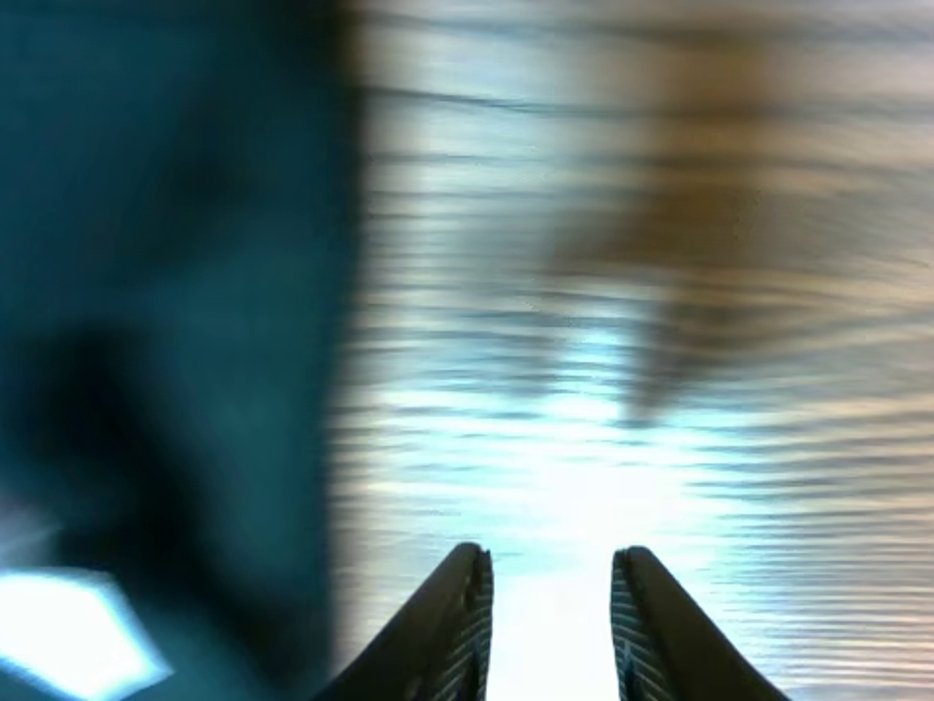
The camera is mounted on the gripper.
For alignment with the garment seen at [146, 205], what lateral step should the arm take?
Answer:
Left by 6.5 centimetres
Measured only along the gripper's pointing direction, how far away from the fingertips is the garment seen at [146, 205]?
Answer:
Approximately 3.0 centimetres
